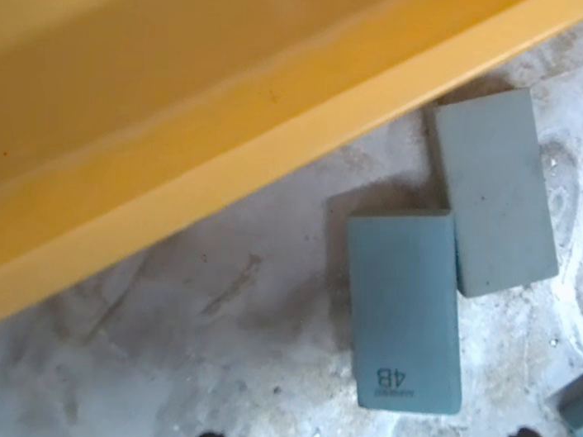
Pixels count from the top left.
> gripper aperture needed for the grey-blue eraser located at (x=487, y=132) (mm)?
24mm
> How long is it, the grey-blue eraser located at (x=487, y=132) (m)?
0.043m
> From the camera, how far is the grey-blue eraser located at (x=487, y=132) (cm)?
13.2cm
